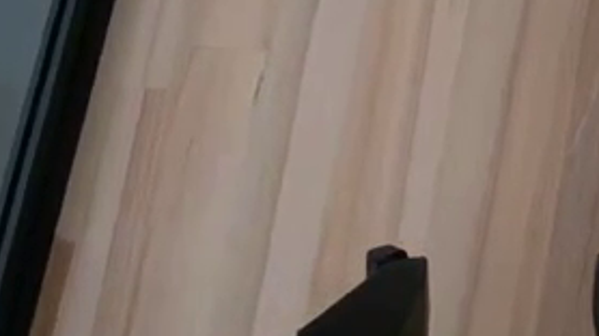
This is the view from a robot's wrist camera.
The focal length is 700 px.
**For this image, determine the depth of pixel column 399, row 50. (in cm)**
27.4 centimeters.

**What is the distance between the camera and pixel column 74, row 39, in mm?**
388 millimeters.

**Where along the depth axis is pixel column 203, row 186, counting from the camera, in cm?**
32.5 centimeters.

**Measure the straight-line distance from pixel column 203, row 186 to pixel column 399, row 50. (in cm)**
10.9 centimeters.

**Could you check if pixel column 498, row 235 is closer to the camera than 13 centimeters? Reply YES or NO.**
NO.

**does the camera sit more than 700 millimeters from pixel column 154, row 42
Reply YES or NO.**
NO.

